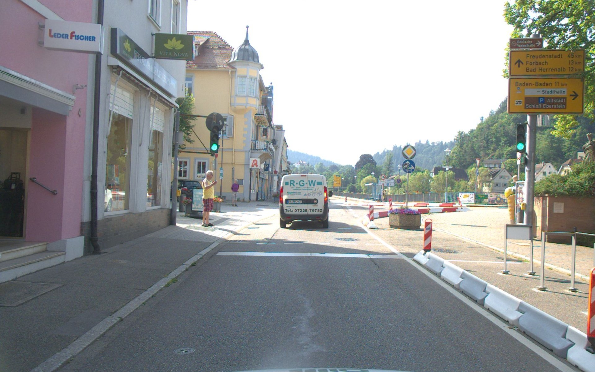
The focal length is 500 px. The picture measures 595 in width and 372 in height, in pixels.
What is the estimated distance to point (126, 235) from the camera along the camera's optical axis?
11460 mm

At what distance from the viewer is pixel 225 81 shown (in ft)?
137

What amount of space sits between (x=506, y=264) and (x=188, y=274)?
249 inches

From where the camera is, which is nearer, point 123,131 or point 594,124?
point 123,131

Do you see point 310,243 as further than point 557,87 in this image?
No

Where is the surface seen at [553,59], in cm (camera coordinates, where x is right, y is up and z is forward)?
(776, 364, 1544)

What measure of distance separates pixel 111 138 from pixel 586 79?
15093mm

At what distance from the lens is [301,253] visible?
35.7 feet

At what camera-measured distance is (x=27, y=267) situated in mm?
7208

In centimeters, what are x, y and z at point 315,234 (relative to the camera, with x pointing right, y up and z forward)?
(41, -148, 1521)

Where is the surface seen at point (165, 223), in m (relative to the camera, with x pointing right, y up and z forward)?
(-4.06, -1.13, 14.79)

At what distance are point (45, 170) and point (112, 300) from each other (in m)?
3.41

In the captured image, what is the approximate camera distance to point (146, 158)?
1292 cm

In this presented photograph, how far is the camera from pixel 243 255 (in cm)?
1050

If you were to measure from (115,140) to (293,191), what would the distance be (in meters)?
6.71

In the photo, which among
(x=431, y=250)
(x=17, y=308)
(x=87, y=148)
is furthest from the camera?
(x=431, y=250)

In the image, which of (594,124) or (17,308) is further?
(594,124)

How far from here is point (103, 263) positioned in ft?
28.3

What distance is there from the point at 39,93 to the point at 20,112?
1.42 meters

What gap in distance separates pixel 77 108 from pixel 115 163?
3.53 m

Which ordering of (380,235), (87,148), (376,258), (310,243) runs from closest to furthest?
(87,148) < (376,258) < (310,243) < (380,235)

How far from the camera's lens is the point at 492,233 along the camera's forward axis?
1628 cm

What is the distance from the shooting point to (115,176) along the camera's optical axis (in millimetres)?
11843
